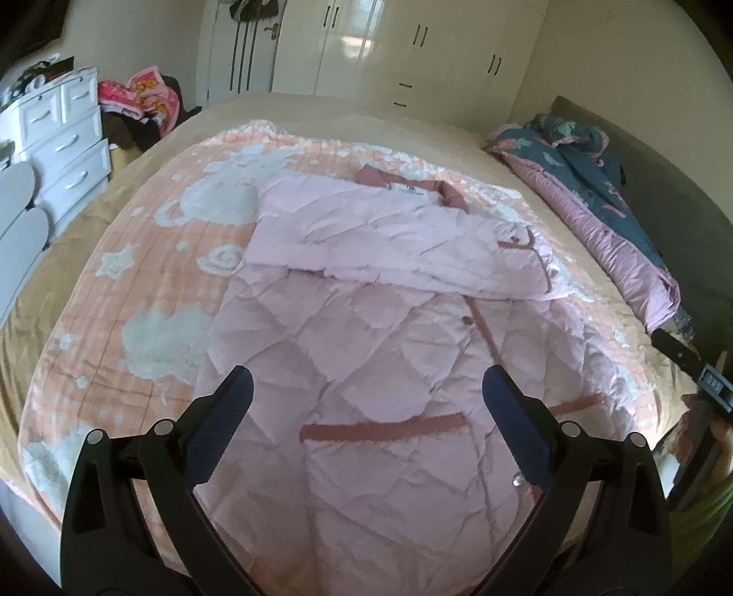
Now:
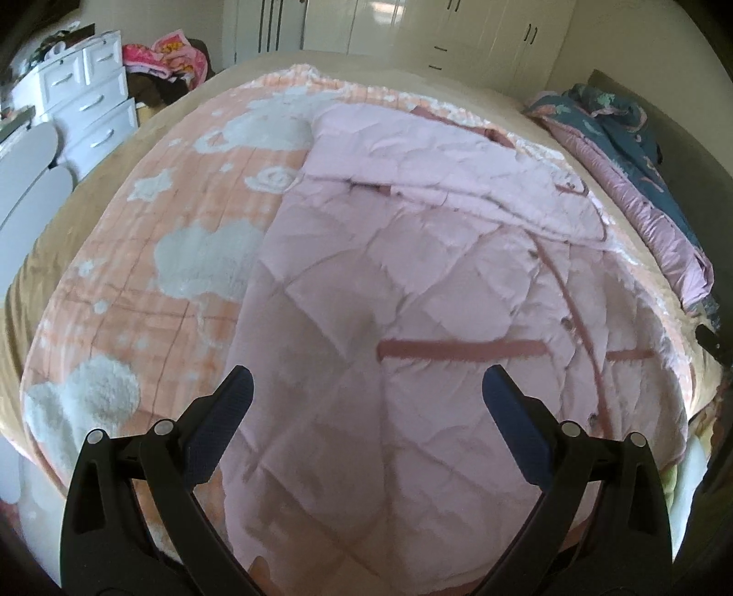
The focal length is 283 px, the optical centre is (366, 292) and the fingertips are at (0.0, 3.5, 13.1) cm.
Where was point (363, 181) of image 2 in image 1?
[297, 268]
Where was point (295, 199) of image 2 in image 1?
[238, 287]
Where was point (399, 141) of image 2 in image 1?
[334, 222]
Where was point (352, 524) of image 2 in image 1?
[284, 565]
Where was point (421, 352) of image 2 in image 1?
[337, 435]
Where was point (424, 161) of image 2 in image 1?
[355, 243]
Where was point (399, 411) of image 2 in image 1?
[318, 482]
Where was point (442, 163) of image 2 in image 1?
[373, 244]
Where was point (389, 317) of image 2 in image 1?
[312, 403]
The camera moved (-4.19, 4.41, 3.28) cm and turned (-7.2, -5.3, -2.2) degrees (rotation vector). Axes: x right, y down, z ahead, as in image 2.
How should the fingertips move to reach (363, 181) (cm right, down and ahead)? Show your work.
Same point in image 1: (297, 268)
Lens distortion: too large to triangulate
Depth by eye ≈ 26.6 cm
Right of the camera ≈ -0.3 cm
Down from the camera ≈ -11.0 cm
Offset = (right, down, depth) − fingertips = (-0.3, -11.0, 26.6) − (0.0, 3.5, 13.1) = (-0.3, -14.5, 13.5) cm
Would closing now pinch that exact spot? no
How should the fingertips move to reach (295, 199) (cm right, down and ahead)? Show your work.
Same point in image 1: (238, 287)
Lens distortion: too large to triangulate
Depth by eye ≈ 25.2 cm
Right of the camera ≈ -6.7 cm
Down from the camera ≈ -8.8 cm
Offset = (right, down, depth) − fingertips = (-6.7, -8.8, 25.2) − (0.0, 3.5, 13.1) = (-6.7, -12.3, 12.1) cm
Would closing now pinch that exact spot? no
